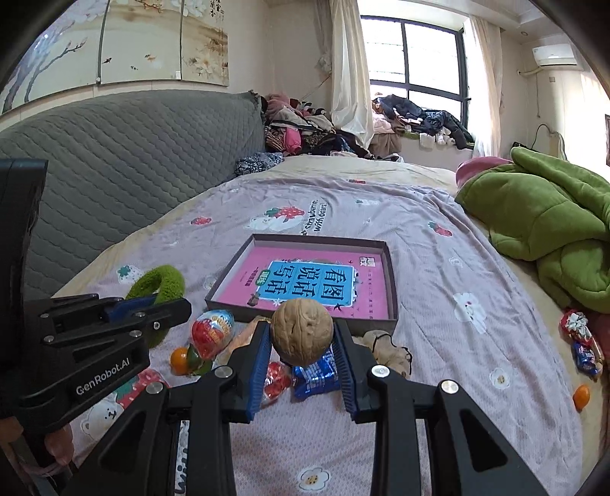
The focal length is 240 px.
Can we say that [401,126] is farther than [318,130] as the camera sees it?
Yes

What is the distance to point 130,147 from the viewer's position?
0.619 meters

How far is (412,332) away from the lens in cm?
31.0

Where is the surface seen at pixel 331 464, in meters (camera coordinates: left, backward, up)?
(-0.028, -0.168, -0.194)

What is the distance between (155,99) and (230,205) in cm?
67.4

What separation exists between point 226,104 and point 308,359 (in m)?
1.627

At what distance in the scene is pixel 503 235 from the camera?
49.8cm

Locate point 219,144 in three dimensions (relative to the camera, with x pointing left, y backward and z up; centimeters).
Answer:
(47.7, -114.1, 69.6)

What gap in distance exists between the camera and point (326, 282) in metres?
0.423

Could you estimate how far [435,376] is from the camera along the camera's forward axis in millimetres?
241

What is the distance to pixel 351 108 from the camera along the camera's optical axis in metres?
1.989

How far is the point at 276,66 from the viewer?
2017 mm

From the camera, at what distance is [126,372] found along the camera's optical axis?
0.235 feet

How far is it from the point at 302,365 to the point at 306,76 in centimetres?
294.1

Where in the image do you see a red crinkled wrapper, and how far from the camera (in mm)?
[276, 380], 225 mm

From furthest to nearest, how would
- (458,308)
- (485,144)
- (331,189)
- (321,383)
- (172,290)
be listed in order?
(485,144)
(331,189)
(458,308)
(321,383)
(172,290)

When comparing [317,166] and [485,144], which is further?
[485,144]

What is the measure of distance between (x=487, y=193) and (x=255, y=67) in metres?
2.360
